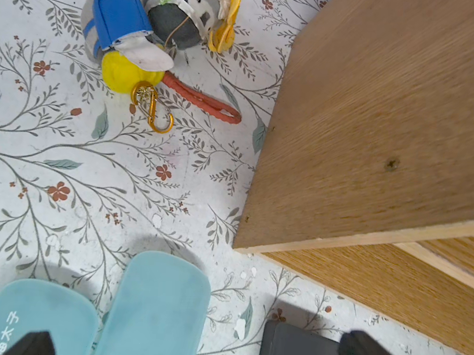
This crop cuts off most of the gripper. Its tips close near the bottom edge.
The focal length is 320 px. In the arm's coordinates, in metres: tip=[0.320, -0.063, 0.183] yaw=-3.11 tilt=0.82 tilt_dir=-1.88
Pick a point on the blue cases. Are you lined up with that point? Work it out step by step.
Blue cases: pixel (146, 330)
Where the gripper would land if it went straight down: (134, 301)
Error right in the image ≈ 0.010 m
Error up in the image ≈ -0.018 m
Image right, in the arm's axes = (cos(yaw), sin(yaw)) = (cos(-3.11), sin(-3.11)) = (-1.000, -0.032)
Image up, in the arm's axes = (-sin(yaw), cos(yaw)) = (0.032, -1.000)
Move = error right × image right + error up × image up = 0.010 × (-1.000, -0.032) + (-0.018) × (0.032, -1.000) = (-0.011, 0.018) m
Goal = tip + move = (0.320, -0.063) + (-0.011, 0.018) = (0.309, -0.045) m
Distance to move = √((-0.011)² + 0.018²) = 0.021 m
Lined up (within 0.02 m)? 0.021 ≥ 0.02, so no
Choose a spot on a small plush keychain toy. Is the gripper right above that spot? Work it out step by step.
Small plush keychain toy: pixel (165, 12)
Where the gripper would land if it went straight down: (134, 301)
Error right in the image ≈ 0.010 m
Error up in the image ≈ 0.221 m
Image right, in the arm's axes = (cos(yaw), sin(yaw)) = (cos(-3.11), sin(-3.11)) = (-1.000, -0.032)
Image up, in the arm's axes = (-sin(yaw), cos(yaw)) = (0.032, -1.000)
Move = error right × image right + error up × image up = 0.010 × (-1.000, -0.032) + 0.221 × (0.032, -1.000) = (-0.003, -0.221) m
Goal = tip + move = (0.320, -0.063) + (-0.003, -0.221) = (0.317, -0.284) m
Distance to move = √((-0.003)² + (-0.221)²) = 0.221 m
Lined up (within 0.02 m)? 0.221 ≥ 0.02, so no
